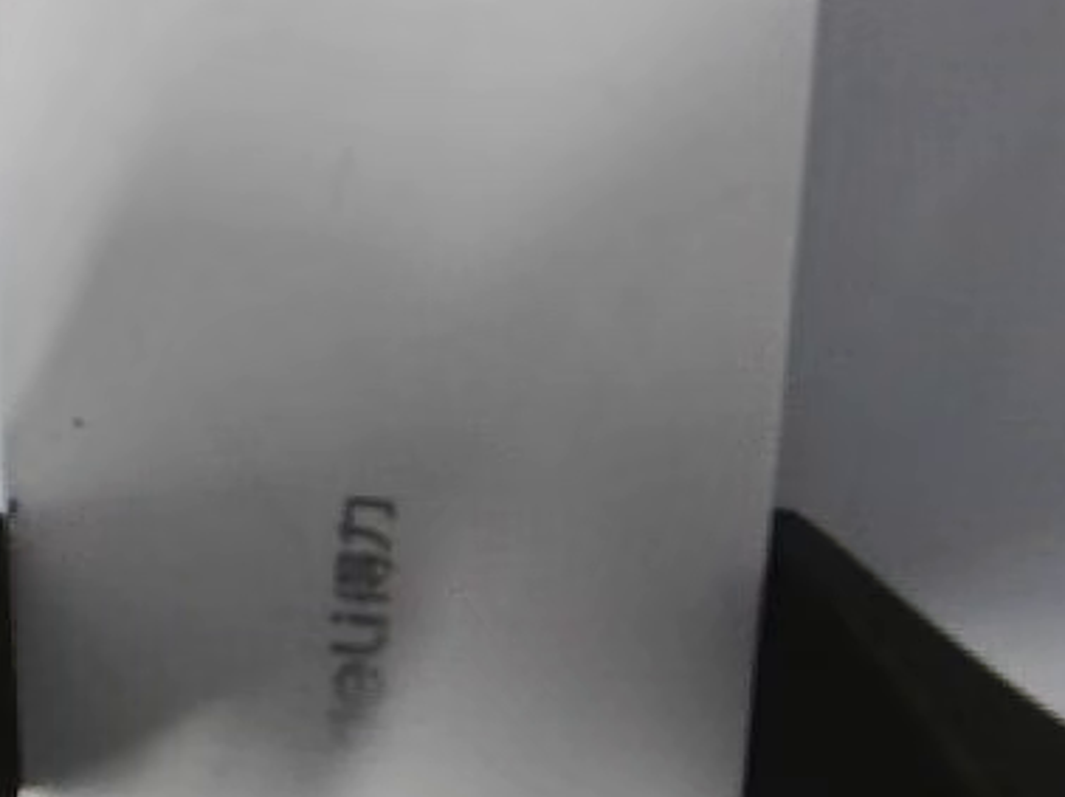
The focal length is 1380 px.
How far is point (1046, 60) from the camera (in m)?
0.114
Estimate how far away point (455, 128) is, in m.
0.101
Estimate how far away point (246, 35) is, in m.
0.101
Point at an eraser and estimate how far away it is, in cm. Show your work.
Position in the image: (393, 344)
Opposite edges: (4, 395), (781, 395)
Size in pixels = 781 − 4 = 777 px
Actual size ≈ 6.0 cm
Distance = focal length × actual size ÷ size in pixels = 1380 × 6.0 ÷ 777 = 10.7 cm
